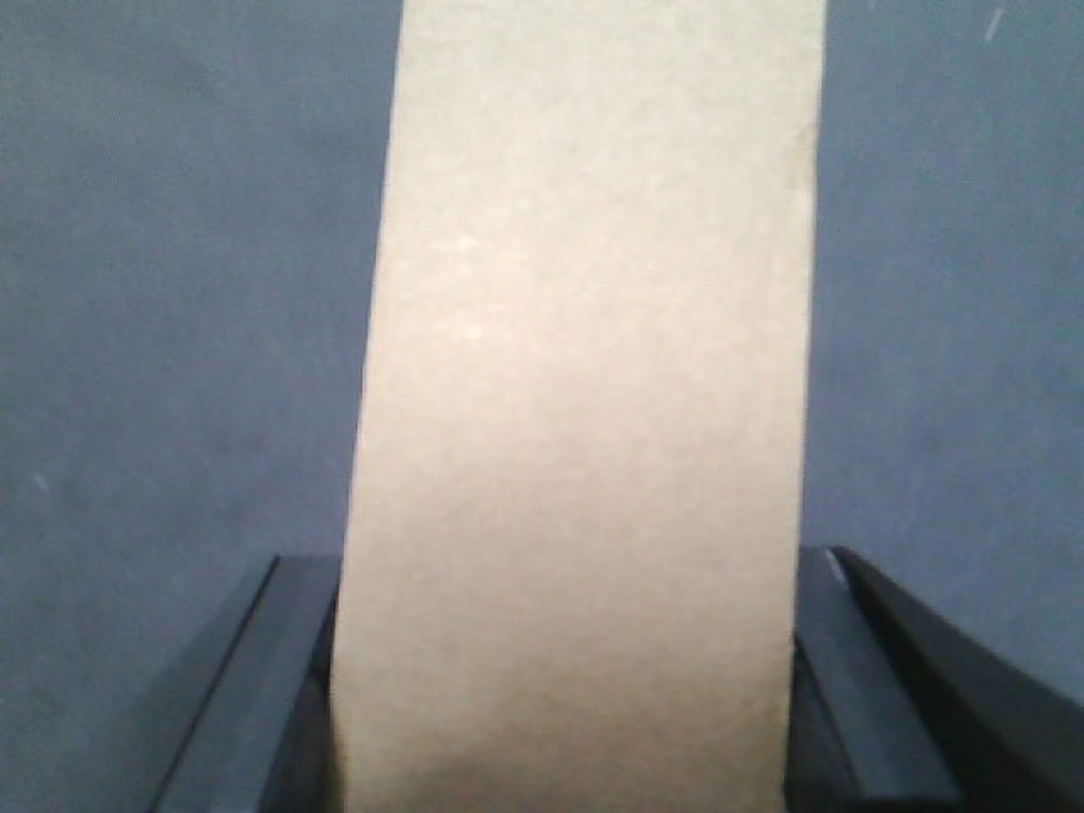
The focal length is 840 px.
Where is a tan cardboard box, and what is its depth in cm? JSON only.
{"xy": [583, 388], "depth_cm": 8.7}
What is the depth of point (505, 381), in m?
0.087
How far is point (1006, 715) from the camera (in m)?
0.068
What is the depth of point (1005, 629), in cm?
37.2
